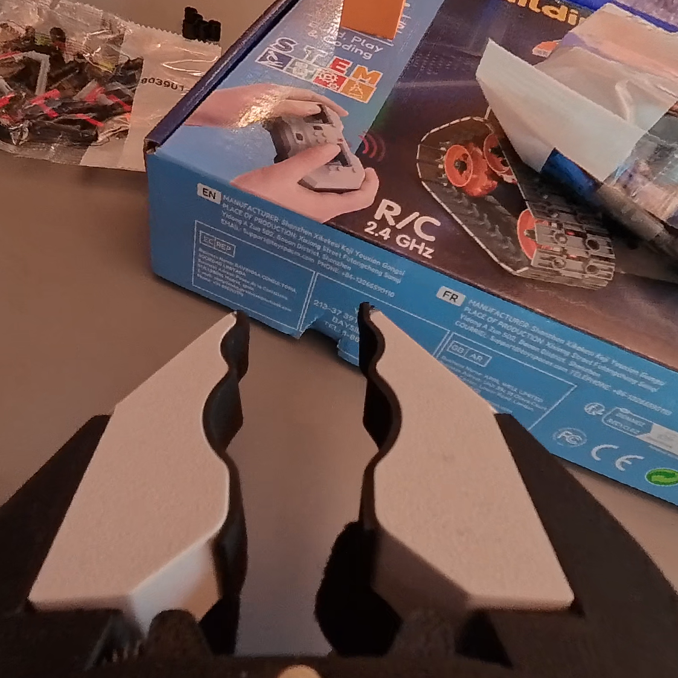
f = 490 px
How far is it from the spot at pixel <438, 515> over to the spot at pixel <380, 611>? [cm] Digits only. 10
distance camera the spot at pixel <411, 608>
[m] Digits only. 0.07
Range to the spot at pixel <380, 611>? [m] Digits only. 0.15
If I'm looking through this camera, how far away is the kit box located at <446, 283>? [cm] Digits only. 16
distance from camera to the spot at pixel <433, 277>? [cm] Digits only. 16
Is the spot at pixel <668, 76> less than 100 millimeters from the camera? No.
